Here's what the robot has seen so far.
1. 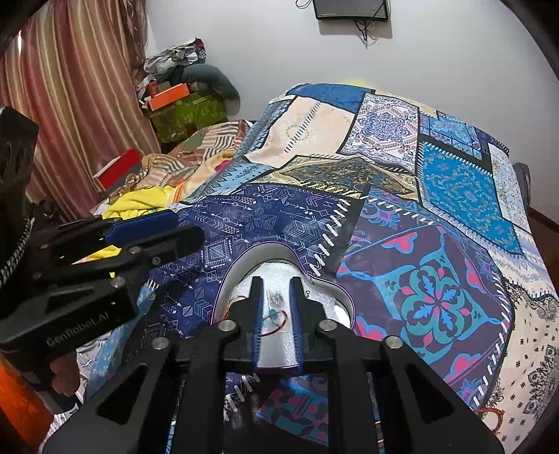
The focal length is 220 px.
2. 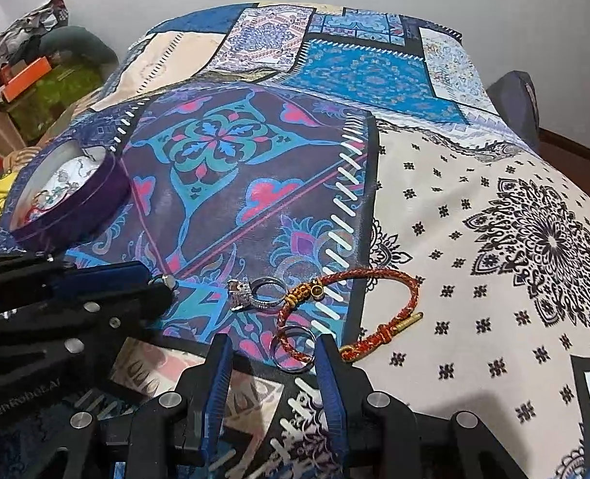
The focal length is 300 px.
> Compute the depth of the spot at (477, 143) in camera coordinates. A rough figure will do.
~9 inches.
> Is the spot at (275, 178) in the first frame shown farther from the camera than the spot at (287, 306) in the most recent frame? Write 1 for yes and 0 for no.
1
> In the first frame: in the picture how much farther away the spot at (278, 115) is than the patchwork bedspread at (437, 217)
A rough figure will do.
~11 inches.
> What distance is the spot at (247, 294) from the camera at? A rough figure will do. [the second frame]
~6 inches.
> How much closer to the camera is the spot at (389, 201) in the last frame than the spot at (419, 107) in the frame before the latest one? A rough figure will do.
11 inches.
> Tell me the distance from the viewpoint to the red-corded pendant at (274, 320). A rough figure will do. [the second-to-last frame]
~6 inches.
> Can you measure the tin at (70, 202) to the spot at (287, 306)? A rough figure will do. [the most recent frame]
~6 inches.
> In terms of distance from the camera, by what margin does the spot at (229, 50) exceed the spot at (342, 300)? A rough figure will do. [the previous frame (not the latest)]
~38 inches.
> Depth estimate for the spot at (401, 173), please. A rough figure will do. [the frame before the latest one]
~12 inches.
